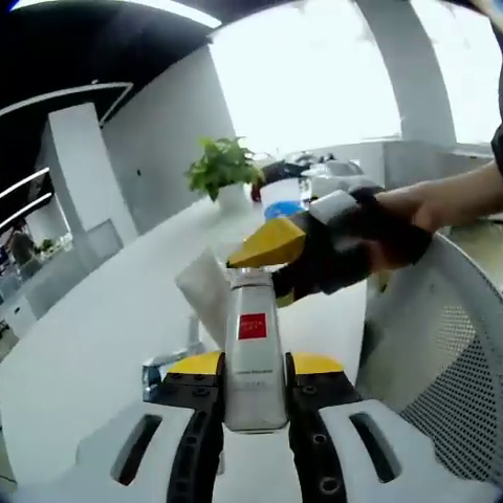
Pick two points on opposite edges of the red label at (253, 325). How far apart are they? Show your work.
True size: about 1.4 cm
Edge pixels: (239, 325), (266, 325)
Apparent size = 266 - 239 = 27 px
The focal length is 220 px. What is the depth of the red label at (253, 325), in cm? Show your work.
Distance = focal length * true size / apparent size = 220 * 1.4 / 27 = 11.4 cm
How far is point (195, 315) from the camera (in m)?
0.378
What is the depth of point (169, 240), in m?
0.937
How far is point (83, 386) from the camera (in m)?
0.300
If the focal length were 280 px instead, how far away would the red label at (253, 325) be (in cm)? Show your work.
Distance = focal length * true size / apparent size = 280 * 1.4 / 27 = 14.5 cm
